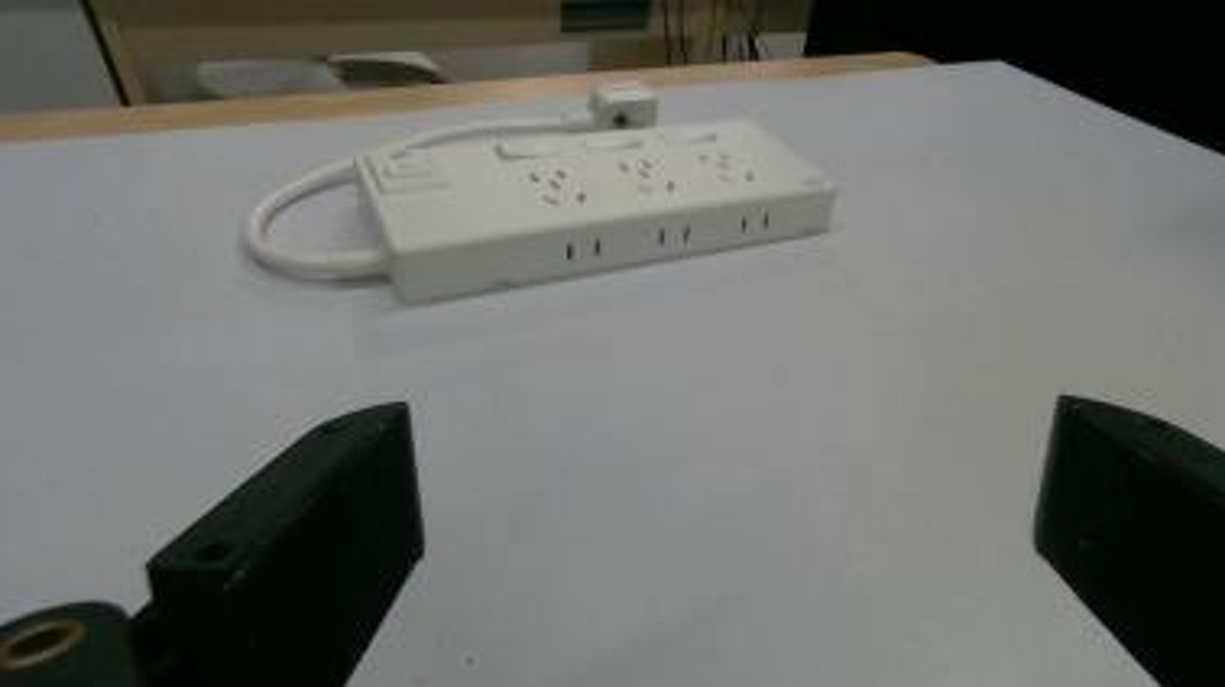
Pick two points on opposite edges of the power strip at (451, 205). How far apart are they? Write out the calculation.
Real size ≈ 25.9 cm
Opposite edges: (246, 242), (785, 146)
Size in the image = √((785 − 246)² + (242 − 146)²) = 547 px
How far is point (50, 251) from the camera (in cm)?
27.8
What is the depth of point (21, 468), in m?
0.200
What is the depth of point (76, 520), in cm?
19.1
